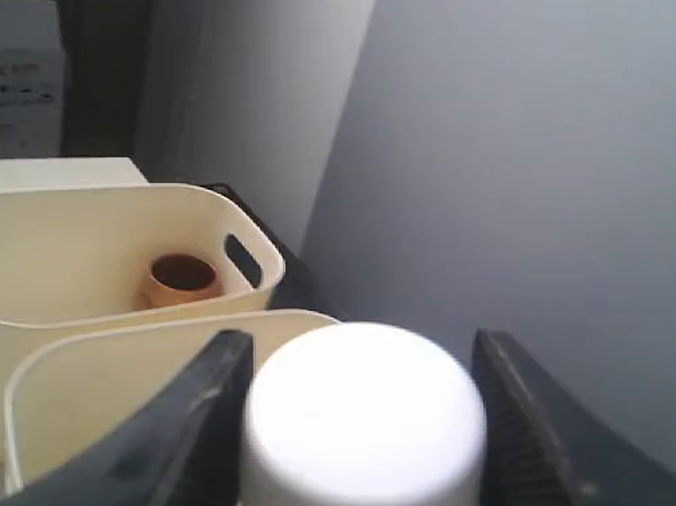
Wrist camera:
does the camera sit more than 120 cm from pixel [572, 89]
Answer yes or no. No
How far into the scene is pixel [586, 102], counting from the camera (centimeters)? About 73.8 cm
Give me the direct distance from pixel [606, 84] to pixel [572, 89]. Use centimeters. About 4.3 cm
Tell me by how much pixel [606, 84] is farther from the camera than pixel [497, 353]. Use centimeters. About 61.3 cm
What is the distance between pixel [264, 144] and pixel [283, 59], measured point to point (centimeters)? About 18.2 cm
